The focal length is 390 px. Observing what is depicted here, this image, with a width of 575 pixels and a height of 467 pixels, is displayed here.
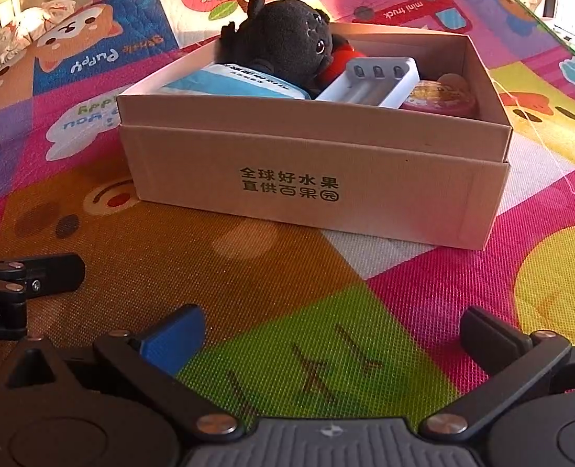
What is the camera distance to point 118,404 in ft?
0.199

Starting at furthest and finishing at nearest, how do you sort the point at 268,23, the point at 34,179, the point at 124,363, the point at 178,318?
the point at 34,179
the point at 268,23
the point at 178,318
the point at 124,363

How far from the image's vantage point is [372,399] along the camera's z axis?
0.429ft

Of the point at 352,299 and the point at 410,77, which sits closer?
the point at 352,299

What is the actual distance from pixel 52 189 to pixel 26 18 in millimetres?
1177

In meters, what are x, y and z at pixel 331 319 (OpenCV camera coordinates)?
(0.018, 0.036, 0.160)

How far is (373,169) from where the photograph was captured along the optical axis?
0.169 m

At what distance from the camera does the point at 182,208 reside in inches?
8.88

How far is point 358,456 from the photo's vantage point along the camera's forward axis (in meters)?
0.050

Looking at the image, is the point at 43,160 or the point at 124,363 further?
the point at 43,160

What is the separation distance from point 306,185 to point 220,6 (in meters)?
0.415

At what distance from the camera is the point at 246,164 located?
0.621 ft

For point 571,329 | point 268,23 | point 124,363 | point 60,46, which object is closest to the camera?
point 124,363

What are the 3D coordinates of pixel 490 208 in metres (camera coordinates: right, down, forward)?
(0.093, -0.011, 0.162)

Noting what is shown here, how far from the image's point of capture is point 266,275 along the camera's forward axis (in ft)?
0.599

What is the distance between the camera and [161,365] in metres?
0.102

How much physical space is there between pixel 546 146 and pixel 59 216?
1.186 ft

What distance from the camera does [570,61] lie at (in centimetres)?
40.4

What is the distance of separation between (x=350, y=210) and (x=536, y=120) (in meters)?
0.245

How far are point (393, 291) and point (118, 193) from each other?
0.185 m

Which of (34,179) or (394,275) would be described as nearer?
(394,275)

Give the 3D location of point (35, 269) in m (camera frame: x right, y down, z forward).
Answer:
(-0.117, 0.018, 0.152)

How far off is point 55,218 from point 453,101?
0.269 meters
